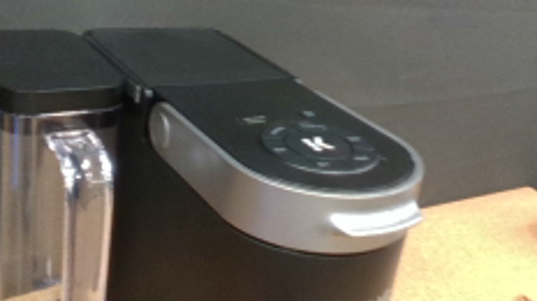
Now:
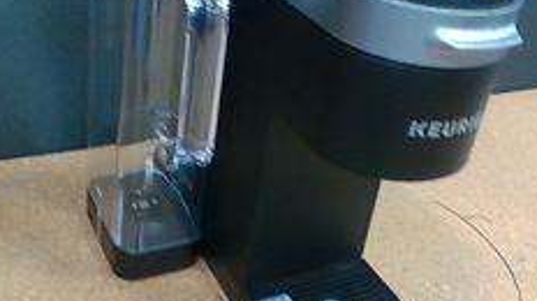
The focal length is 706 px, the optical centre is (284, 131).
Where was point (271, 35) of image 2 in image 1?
[163, 204]
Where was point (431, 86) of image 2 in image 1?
[330, 273]
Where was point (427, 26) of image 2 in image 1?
[320, 212]
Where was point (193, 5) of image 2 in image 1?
[71, 177]
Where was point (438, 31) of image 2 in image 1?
[333, 217]
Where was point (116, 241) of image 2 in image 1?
out of view
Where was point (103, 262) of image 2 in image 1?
out of view
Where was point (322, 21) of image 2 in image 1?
[212, 200]
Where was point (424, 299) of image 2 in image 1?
out of view
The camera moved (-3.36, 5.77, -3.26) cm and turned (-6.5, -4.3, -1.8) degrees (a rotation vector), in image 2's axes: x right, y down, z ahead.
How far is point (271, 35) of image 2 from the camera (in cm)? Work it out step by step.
Same point in image 1: (163, 204)
Lens distortion: small
Corrected for the turn = (163, 204) rotated by (6.5, 4.3, 1.8) degrees = (217, 120)
Shift in y = 120 − 35 = 85 px
Pixels from centre = 120 − 131 = -11 px
Depth = (focal length × move down − pixels from centre × move ahead) / shift = (706 × 5.77 − (-11) × (-3.26)) / 85 = (4073.62 − 35.86) / 85 = 4037.76 / 85 = 47.5 cm
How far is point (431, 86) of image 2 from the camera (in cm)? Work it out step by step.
Same point in image 1: (330, 273)
Lens distortion: small
Corrected for the turn = (330, 273) rotated by (6.5, 4.3, 1.8) degrees = (379, 194)
Shift in y = 194 − 86 = 108 px
Pixels from centre = 194 − 131 = 63 px
Depth = (focal length × move down − pixels from centre × move ahead) / shift = (706 × 5.77 − 63 × (-3.26)) / 108 = (4073.62 − (-205.38)) / 108 = 4279 / 108 = 39.6 cm
